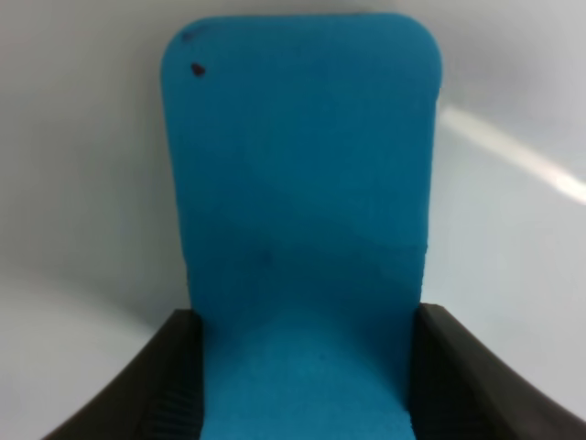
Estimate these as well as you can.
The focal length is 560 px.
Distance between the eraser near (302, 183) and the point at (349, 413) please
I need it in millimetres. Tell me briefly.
Estimated: 52 millimetres.
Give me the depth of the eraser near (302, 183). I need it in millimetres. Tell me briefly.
Approximately 108 millimetres.
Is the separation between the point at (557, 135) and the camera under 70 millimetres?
No.
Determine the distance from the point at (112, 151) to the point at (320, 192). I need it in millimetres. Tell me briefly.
About 45 millimetres, straight-line.
